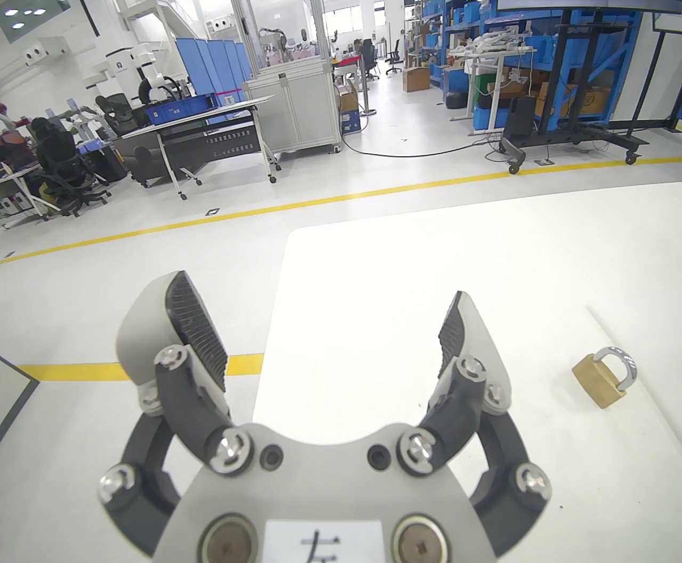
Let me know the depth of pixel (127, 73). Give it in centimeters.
283
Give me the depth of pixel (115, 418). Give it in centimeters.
103
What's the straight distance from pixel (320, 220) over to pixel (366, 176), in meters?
0.80
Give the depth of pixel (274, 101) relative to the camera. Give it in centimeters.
266
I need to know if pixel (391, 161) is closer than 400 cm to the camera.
Yes.
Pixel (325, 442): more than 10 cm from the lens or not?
Yes.
